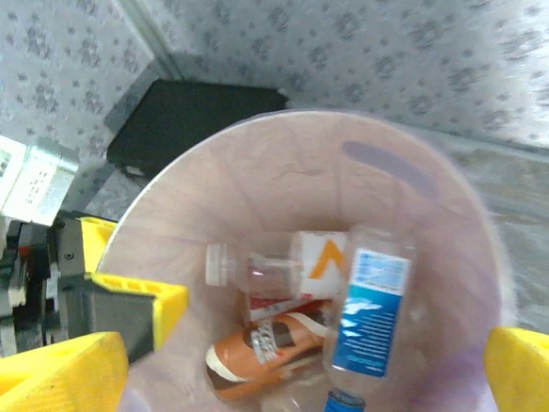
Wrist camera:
[request] Looking from the camera, where would a wedge on the blue-labelled bottle near (379, 255) stop it from drifting sideways into the white bottle near (295, 264), right or left?
[reply] left
[request] To get the blue-labelled bottle near (379, 255) more centred, should the arm rotate the camera a bit left?
[reply] no
